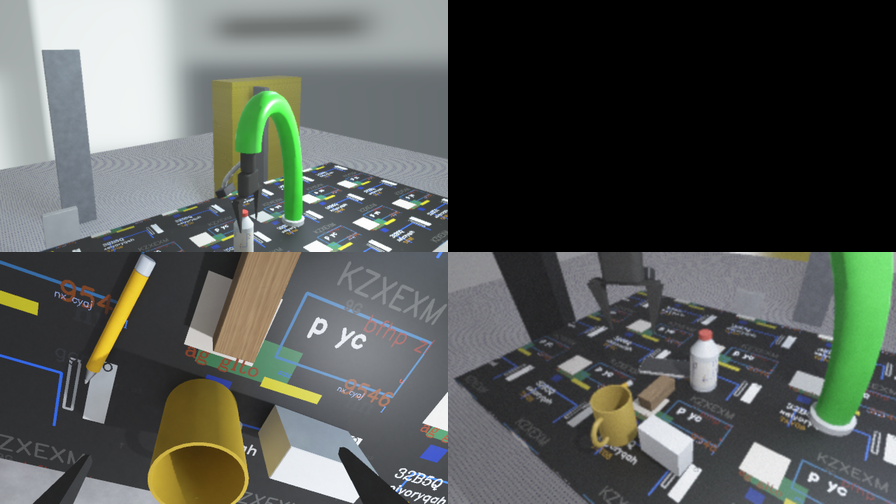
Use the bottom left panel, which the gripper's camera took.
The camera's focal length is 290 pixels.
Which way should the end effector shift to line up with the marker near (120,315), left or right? My answer: left.
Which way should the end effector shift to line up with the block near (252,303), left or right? My answer: right.
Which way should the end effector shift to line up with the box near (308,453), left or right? My answer: right.
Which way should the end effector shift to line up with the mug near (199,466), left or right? My answer: left.
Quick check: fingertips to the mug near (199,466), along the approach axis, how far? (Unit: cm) Still 15cm.
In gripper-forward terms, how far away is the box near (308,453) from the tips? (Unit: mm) It's 123mm.
